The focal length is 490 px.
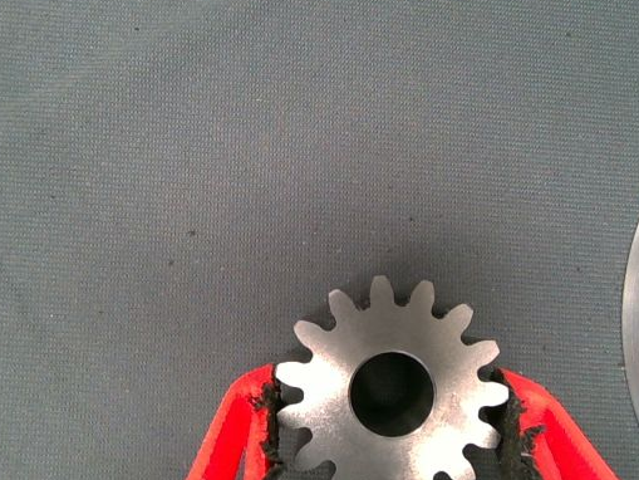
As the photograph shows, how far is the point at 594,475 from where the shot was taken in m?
0.064

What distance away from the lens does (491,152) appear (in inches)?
4.66

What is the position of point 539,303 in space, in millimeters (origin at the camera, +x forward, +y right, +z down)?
(113, 52, 15)

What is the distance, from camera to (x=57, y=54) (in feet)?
0.397

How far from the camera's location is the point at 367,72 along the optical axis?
121mm

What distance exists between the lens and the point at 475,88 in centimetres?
12.1

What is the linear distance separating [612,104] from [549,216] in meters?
0.033

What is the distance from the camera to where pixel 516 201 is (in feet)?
0.383

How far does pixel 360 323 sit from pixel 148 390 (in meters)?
0.054

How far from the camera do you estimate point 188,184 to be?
0.117 meters

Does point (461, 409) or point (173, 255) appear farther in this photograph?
point (173, 255)

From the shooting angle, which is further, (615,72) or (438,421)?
(615,72)

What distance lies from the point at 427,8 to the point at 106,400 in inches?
4.77

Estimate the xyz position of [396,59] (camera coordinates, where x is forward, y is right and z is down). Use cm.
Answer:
(12.1, 1.9, -4.4)

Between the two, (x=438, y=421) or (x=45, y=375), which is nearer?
(x=438, y=421)

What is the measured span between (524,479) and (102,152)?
0.111 m

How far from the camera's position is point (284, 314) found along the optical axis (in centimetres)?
11.2

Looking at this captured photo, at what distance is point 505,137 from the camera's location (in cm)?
11.9

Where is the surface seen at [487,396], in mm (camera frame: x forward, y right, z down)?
(84, 30, 28)
